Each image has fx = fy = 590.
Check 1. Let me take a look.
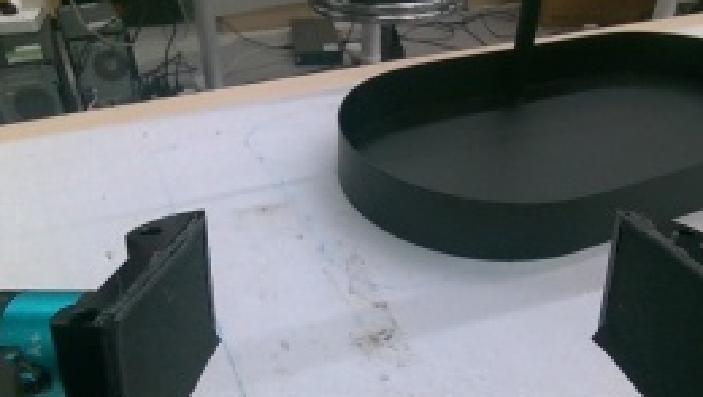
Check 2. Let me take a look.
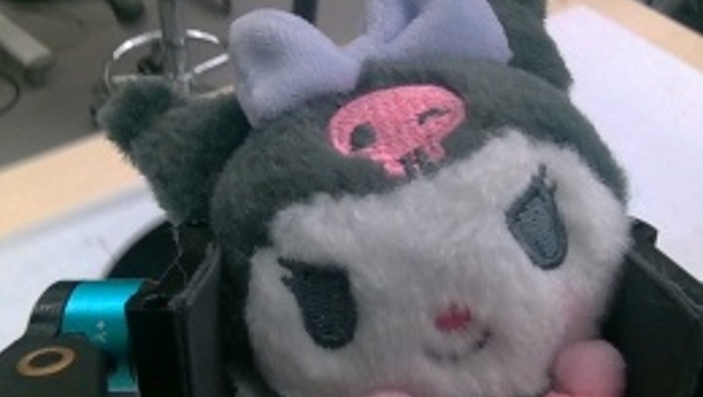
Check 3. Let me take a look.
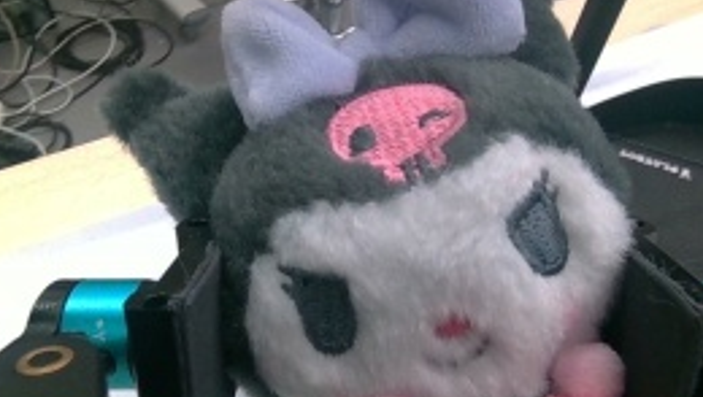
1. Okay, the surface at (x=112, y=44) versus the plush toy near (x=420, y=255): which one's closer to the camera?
The plush toy near (x=420, y=255) is in front.
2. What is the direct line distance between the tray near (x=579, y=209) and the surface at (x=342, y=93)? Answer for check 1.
Looks like 20.4 centimetres.
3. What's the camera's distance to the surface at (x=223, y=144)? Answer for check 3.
Maybe 10.4 centimetres.
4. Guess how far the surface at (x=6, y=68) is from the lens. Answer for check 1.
Close to 125.1 centimetres.
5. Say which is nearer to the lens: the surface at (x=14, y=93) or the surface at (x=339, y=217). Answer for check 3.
I'd say the surface at (x=339, y=217).
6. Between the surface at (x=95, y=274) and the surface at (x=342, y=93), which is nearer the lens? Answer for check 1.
That would be the surface at (x=95, y=274).
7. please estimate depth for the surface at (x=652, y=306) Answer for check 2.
That's 7.8 centimetres.
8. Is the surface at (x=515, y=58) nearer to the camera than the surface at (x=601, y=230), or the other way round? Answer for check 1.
The closer one is the surface at (x=601, y=230).
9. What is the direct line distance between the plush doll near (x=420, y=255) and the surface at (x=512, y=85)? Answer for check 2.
Just about 3.2 centimetres.
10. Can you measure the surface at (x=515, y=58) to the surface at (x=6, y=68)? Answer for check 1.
Roughly 121.6 centimetres.
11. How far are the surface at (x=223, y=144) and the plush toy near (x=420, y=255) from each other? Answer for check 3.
Roughly 4.4 centimetres in a straight line.
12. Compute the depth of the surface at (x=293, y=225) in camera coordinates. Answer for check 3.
Looks like 8.3 centimetres.
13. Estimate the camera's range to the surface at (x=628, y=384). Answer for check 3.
8.2 centimetres from the camera.
